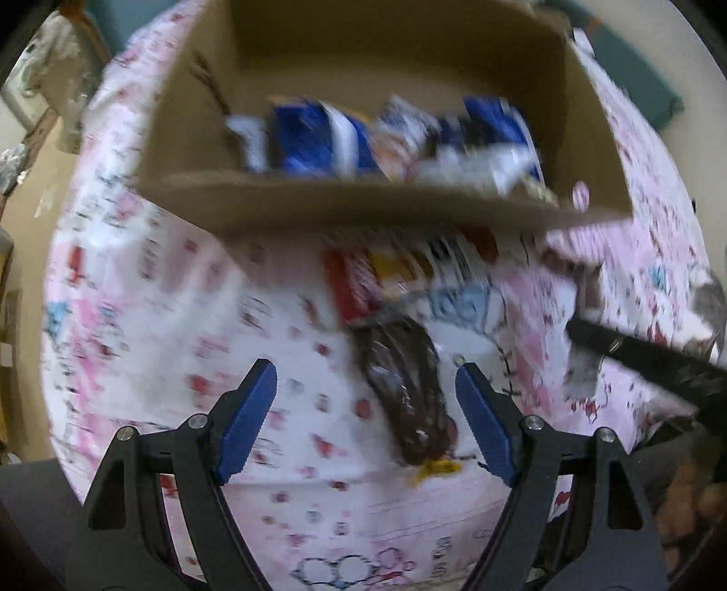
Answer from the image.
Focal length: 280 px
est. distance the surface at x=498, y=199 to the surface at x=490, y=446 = 9.5 centimetres
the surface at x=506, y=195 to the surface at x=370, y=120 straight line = 13.8 centimetres
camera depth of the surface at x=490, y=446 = 7.3 centimetres
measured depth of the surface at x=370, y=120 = 18.8 centimetres
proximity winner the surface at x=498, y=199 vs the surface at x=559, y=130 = The surface at x=498, y=199
